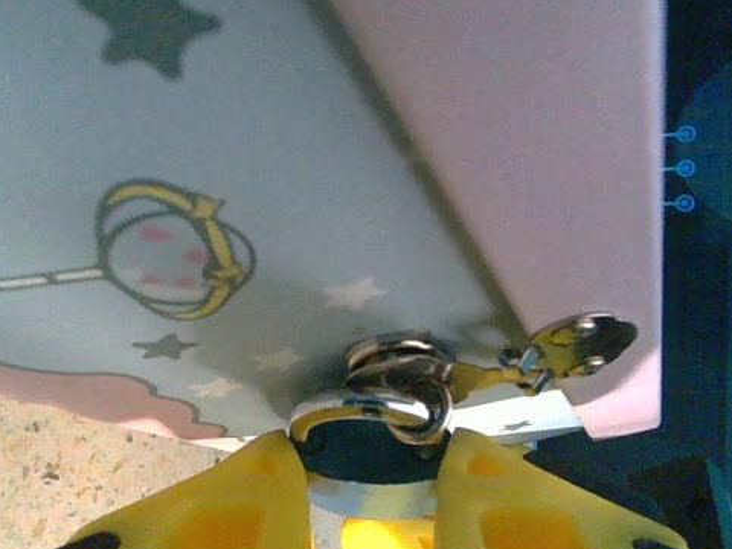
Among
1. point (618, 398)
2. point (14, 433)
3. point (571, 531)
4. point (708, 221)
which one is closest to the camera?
point (571, 531)

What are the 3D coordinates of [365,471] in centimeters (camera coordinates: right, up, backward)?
(0.0, -2.7, -8.2)

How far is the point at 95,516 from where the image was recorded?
13.8cm

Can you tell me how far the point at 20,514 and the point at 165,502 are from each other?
0.073 m

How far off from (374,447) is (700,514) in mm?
114

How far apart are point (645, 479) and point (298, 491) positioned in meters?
0.130

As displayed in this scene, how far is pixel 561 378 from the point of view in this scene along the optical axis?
0.084m

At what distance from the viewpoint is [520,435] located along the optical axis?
0.423 ft

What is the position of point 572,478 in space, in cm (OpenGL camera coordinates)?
(4.7, -4.6, -13.6)

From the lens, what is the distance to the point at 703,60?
1.988ft

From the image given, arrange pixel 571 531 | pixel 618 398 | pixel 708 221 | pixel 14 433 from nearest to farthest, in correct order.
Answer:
pixel 571 531 → pixel 618 398 → pixel 14 433 → pixel 708 221

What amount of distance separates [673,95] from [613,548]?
0.667m

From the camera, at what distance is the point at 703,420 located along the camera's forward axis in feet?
1.895

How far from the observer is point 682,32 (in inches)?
24.30

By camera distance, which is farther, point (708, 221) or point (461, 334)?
point (708, 221)

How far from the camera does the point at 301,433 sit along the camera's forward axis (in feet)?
0.270

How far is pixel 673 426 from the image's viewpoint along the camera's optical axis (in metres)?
0.590

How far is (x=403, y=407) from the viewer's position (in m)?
0.075

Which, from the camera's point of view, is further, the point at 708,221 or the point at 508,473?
the point at 708,221

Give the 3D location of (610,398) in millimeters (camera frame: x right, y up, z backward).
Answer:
(39, -20, -94)

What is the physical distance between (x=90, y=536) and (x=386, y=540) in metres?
0.066

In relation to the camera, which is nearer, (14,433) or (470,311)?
(470,311)

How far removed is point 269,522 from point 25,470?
82mm
